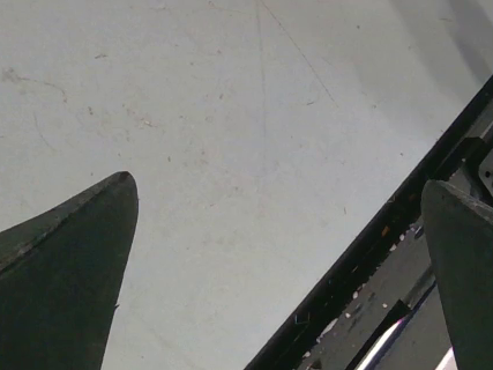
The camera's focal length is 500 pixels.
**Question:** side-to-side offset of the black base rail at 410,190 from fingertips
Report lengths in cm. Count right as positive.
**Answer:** 12.0

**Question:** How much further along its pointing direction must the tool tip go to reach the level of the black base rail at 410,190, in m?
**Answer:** 0.166

